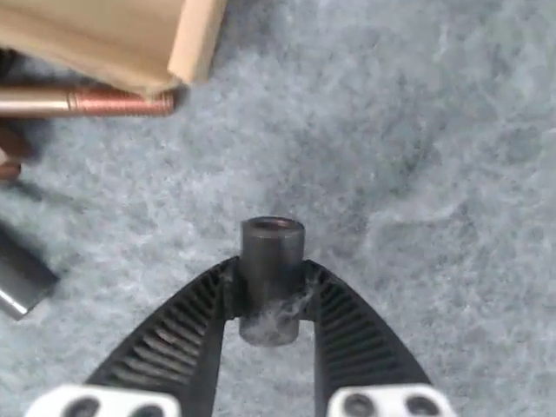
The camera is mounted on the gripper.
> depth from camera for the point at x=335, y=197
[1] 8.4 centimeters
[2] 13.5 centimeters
[2] 13.5 centimeters
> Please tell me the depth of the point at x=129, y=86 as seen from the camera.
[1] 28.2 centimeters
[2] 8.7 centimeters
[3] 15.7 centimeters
[2] 8.7 centimeters
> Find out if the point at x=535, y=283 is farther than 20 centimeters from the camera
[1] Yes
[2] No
[2] No
